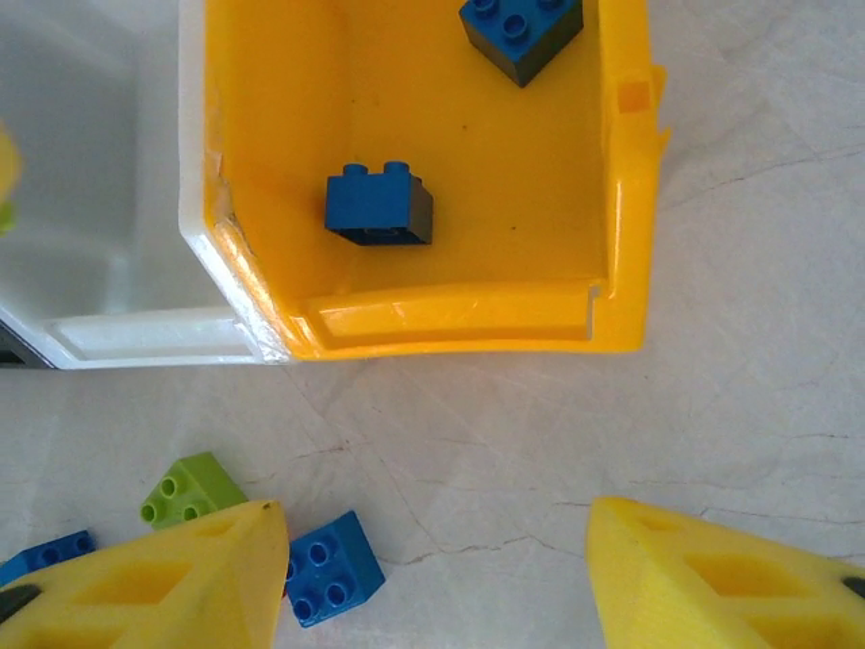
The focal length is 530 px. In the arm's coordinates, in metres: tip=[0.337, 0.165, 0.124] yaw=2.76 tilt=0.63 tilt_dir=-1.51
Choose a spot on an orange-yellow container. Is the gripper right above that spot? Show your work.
Orange-yellow container: pixel (538, 175)
Going straight down, the gripper lands at: (523, 448)
Offset right in the image ≈ 0.010 m
Offset up in the image ≈ 0.101 m
Image right, in the arm's axes = (cos(yaw), sin(yaw)) = (cos(2.76), sin(2.76)) = (-0.928, 0.372)
Image up, in the arm's axes = (-sin(yaw), cos(yaw)) = (-0.372, -0.928)
Move = offset right * image right + offset up * image up = 0.010 * (-0.928, 0.372) + 0.101 * (-0.372, -0.928) = (-0.047, -0.090) m
New position = tip + move = (0.337, 0.165) + (-0.047, -0.090) = (0.290, 0.075) m
Distance to move = sqrt((-0.047)^2 + (-0.090)^2) = 0.102 m
Lined up (within 0.02 m)? 0.102 >= 0.02, so no
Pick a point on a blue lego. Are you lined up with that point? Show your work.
Blue lego: pixel (373, 208)
Going straight down, the gripper lands at: (523, 448)
Offset right in the image ≈ -0.044 m
Offset up in the image ≈ 0.085 m
Image right, in the arm's axes = (cos(yaw), sin(yaw)) = (cos(2.76), sin(2.76)) = (-0.928, 0.372)
Image up, in the arm's axes = (-sin(yaw), cos(yaw)) = (-0.372, -0.928)
Move = offset right * image right + offset up * image up = -0.044 * (-0.928, 0.372) + 0.085 * (-0.372, -0.928) = (0.009, -0.095) m
New position = tip + move = (0.337, 0.165) + (0.009, -0.095) = (0.346, 0.070) m
Distance to move = sqrt(0.009^2 + (-0.095)^2) = 0.095 m
Lined up (within 0.02 m)? 0.095 >= 0.02, so no
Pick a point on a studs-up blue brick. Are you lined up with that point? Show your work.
Studs-up blue brick: pixel (521, 34)
Going straight down, the gripper lands at: (523, 448)
Offset right in the image ≈ 0.009 m
Offset up in the image ≈ 0.142 m
Image right, in the arm's axes = (cos(yaw), sin(yaw)) = (cos(2.76), sin(2.76)) = (-0.928, 0.372)
Image up, in the arm's axes = (-sin(yaw), cos(yaw)) = (-0.372, -0.928)
Move = offset right * image right + offset up * image up = 0.009 * (-0.928, 0.372) + 0.142 * (-0.372, -0.928) = (-0.061, -0.128) m
New position = tip + move = (0.337, 0.165) + (-0.061, -0.128) = (0.276, 0.037) m
Distance to move = sqrt((-0.061)^2 + (-0.128)^2) = 0.142 m
Lined up (within 0.02 m)? 0.142 >= 0.02, so no
